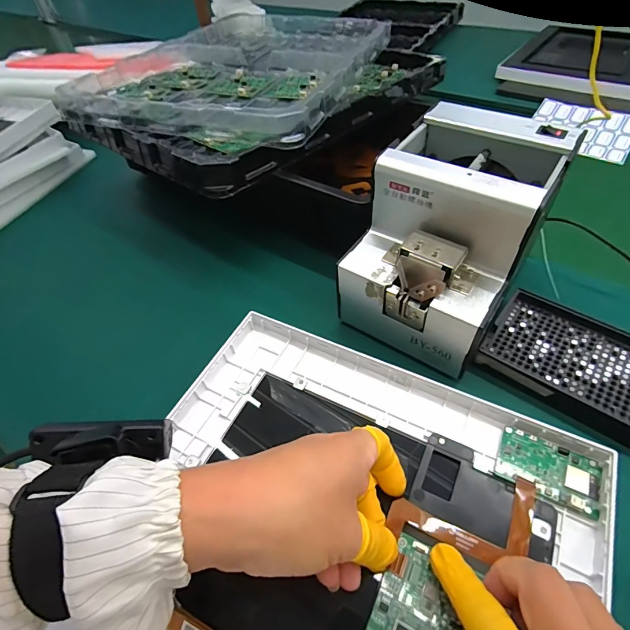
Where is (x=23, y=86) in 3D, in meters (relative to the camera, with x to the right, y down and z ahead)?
(-0.540, -0.424, 0.702)

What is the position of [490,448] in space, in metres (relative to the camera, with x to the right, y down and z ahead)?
(0.129, 0.098, 0.278)

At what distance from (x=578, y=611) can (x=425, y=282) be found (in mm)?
199

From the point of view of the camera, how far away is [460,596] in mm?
196

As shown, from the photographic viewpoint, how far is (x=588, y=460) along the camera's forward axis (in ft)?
0.875

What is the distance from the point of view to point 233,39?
71.2 centimetres

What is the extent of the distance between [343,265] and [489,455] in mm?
181

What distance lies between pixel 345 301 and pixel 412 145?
14.9cm

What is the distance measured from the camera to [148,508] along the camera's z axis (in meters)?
0.152

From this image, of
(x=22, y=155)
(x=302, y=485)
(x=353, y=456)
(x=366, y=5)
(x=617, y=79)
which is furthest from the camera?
(x=366, y=5)

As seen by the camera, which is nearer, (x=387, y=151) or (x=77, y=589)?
(x=77, y=589)

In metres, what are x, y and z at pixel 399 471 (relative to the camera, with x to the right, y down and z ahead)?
(0.057, 0.105, 0.254)

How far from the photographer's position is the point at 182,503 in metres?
0.158

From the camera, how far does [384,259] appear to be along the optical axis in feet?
1.035

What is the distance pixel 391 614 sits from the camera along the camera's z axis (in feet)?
0.712

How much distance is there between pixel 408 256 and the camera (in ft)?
0.949

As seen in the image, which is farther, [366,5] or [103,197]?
[366,5]

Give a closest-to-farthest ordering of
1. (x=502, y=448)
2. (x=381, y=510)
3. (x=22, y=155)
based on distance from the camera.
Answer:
(x=381, y=510), (x=502, y=448), (x=22, y=155)

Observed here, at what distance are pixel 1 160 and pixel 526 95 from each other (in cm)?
86.9

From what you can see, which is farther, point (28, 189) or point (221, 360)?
point (28, 189)

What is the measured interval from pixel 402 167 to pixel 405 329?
0.426 ft

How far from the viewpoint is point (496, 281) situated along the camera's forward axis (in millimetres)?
290

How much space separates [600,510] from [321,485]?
197mm
